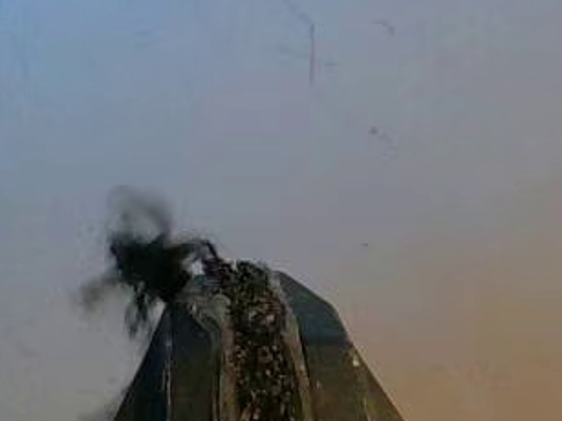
From the lens, the spot at pixel 442,167 is about 28 cm away.
The estimated distance from the spot at pixel 500,290 to the spot at pixel 524,61 is 9 cm.
Taking depth into account, the spot at pixel 526,200 and the spot at pixel 443,121 are 4 cm apart.
Measured from the camera, the spot at pixel 524,61 is 27 cm away.
The spot at pixel 493,163 has a depth from the camera of 28 cm.
The range from the camera to the spot at pixel 561,90 is 27 cm.
The 3D distance between the spot at pixel 493,163 and the spot at pixel 561,90 comes to 3 cm.
